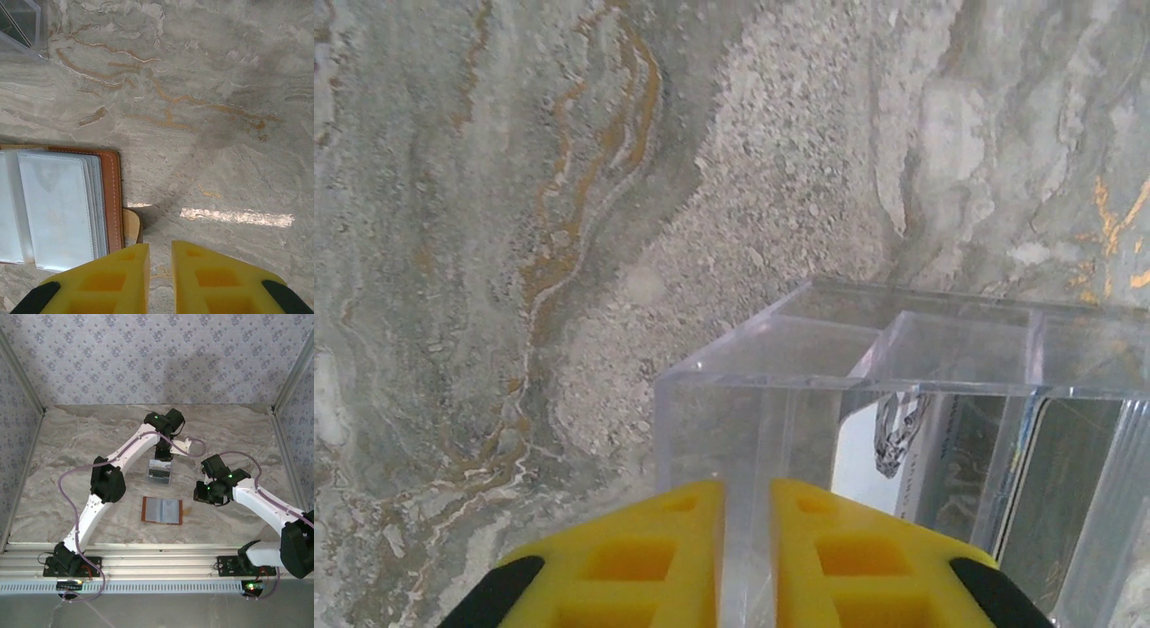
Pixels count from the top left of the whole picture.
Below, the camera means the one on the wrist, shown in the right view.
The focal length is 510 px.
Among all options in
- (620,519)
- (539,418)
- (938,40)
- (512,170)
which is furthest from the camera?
(539,418)

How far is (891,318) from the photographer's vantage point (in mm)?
137

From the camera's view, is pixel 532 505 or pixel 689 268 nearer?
pixel 689 268

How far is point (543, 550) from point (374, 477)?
177 millimetres

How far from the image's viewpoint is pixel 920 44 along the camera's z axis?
12.2cm

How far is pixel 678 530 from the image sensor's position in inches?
2.77

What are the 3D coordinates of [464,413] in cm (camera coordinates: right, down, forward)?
(-9.6, 3.4, 17.9)

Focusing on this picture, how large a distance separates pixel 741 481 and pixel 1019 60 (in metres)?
0.143

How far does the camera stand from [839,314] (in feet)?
0.459

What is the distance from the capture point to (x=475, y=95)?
0.143 meters

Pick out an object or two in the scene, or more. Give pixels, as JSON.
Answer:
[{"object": "clear plastic box", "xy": [836, 380]}]

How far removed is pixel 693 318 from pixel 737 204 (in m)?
0.036

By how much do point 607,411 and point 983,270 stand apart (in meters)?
0.122

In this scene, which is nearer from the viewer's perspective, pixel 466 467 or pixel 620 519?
pixel 620 519

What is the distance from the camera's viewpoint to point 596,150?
0.142 m

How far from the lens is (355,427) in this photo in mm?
190

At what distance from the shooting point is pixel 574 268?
15.5cm

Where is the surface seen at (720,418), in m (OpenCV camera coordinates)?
(-0.006, 0.033, 0.163)
